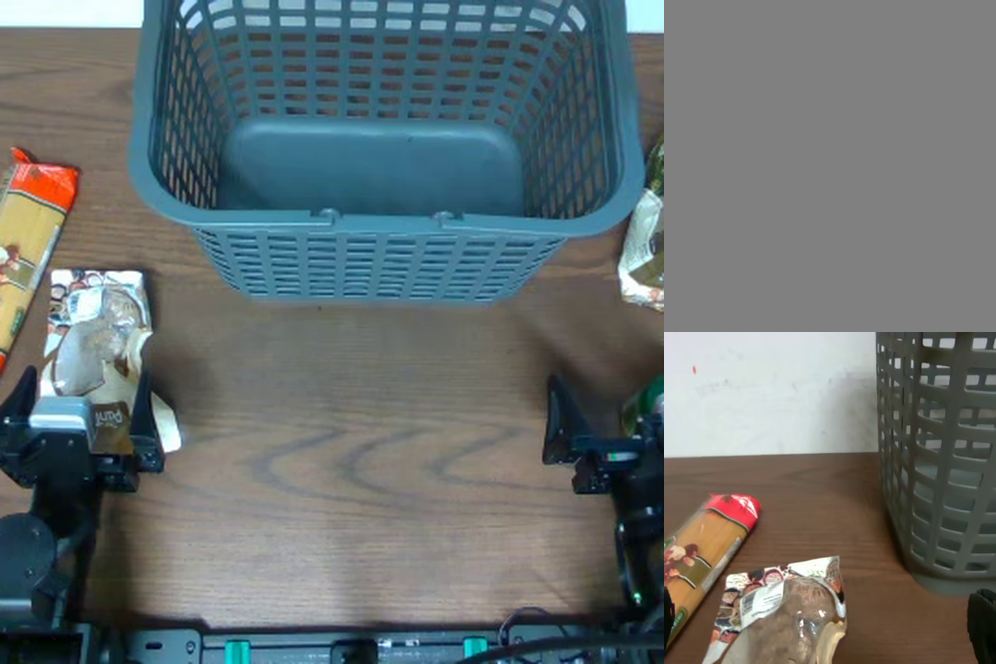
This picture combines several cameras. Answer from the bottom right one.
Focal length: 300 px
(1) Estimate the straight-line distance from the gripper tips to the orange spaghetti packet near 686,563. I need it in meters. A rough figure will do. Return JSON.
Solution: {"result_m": 0.25}
